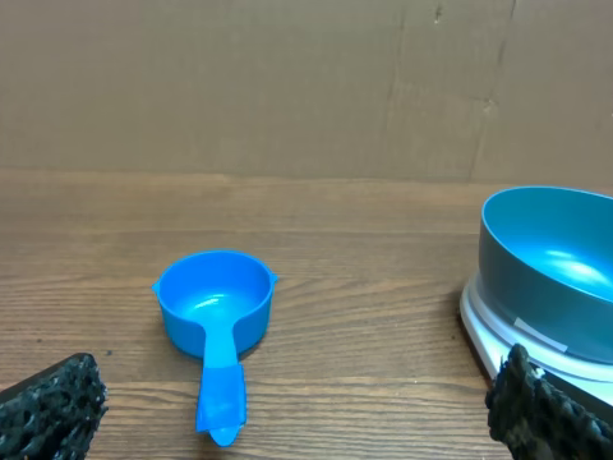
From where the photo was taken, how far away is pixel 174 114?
1.848 ft

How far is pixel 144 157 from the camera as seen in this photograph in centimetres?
58.9

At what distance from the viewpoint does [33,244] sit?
42.3cm

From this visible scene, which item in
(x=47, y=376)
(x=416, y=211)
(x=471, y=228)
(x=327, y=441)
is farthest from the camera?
(x=416, y=211)

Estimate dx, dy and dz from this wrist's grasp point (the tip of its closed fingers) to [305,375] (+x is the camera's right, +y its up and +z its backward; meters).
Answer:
(0.000, -0.072, -0.208)

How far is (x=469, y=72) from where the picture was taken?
0.565 metres

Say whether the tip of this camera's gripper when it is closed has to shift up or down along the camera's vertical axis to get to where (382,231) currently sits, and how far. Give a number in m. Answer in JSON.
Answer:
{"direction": "up", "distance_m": 0.032}

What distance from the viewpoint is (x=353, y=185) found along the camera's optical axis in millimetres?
599

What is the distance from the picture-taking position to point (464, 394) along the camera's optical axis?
0.297 meters

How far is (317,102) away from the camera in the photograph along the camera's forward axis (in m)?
0.570

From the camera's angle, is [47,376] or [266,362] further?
[266,362]

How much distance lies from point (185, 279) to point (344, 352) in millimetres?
140

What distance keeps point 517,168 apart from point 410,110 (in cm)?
20.4

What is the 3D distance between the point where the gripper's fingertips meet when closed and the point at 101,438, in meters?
0.221

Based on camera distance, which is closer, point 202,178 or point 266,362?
point 266,362

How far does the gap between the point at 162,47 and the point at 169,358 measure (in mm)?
397

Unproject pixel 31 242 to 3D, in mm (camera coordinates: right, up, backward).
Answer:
(-286, -13, -427)

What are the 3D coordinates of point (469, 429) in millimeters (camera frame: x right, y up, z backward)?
(108, -132, -272)

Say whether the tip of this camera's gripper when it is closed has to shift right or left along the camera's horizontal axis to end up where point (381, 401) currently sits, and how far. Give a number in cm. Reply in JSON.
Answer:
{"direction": "right", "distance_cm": 5.3}

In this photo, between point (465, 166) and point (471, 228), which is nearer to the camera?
point (471, 228)

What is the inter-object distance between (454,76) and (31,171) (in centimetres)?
60.2

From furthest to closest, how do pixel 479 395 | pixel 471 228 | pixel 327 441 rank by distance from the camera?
pixel 471 228 → pixel 479 395 → pixel 327 441

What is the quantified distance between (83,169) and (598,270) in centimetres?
63.1

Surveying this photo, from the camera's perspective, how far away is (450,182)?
2.066 ft

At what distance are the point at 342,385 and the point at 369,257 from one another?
172 millimetres

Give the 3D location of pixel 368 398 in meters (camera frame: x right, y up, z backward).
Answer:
(0.043, -0.117, -0.289)

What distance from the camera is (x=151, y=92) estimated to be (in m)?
0.547
